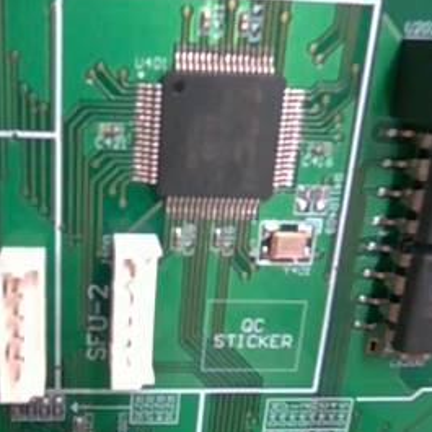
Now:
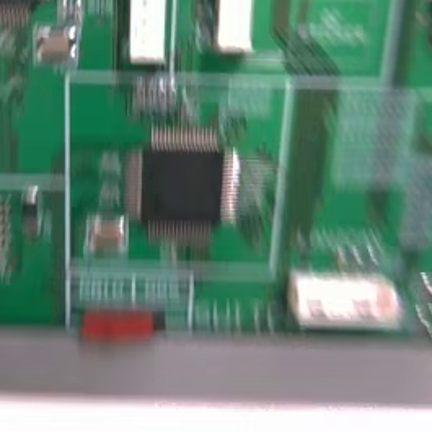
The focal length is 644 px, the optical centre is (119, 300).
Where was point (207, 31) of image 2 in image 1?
[101, 343]
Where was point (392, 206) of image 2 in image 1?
out of view
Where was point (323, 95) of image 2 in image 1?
[243, 400]
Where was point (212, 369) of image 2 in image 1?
out of view
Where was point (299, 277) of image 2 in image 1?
out of view
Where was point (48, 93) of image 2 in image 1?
out of view
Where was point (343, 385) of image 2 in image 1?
out of view
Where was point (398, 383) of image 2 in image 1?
out of view
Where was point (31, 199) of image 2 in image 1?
out of view
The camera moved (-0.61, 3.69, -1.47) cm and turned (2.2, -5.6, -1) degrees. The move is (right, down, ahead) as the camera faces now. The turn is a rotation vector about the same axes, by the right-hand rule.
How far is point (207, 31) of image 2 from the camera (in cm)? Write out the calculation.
Same point in image 1: (101, 343)
Lens distortion: small
Corrected for the turn = (101, 343) rotated by (-2.2, 5.6, 1) degrees = (163, 368)
Disparity in y = 368 - 31 = 337 px
Pixels from centre = 368 - 300 = 68 px
Depth = (focal length * move down - pixels from centre * move ahead) / disparity = (644 * 3.69 - 68 * (-1.47)) / 337 = (2376.36 - (-99.96)) / 337 = 2476.32 / 337 = 7.3 cm
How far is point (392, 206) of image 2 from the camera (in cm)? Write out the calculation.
Same point in image 1: out of view, so can't triangulate
Estimated depth ≈ 7.9 cm
